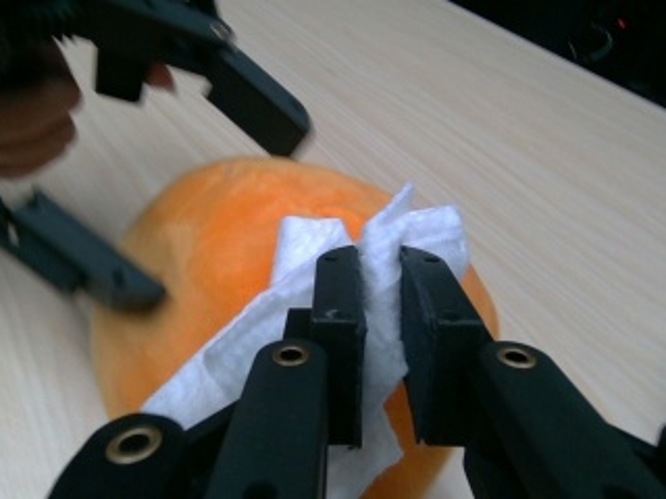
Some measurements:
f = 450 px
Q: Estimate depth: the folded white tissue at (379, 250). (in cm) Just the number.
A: 10.4
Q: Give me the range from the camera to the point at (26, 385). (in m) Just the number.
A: 0.186
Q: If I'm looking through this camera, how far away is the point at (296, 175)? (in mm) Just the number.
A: 132
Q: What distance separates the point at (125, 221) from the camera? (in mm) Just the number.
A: 253
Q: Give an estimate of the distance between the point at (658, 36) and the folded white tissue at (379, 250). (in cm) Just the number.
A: 167.3
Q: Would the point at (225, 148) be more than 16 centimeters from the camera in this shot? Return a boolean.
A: true
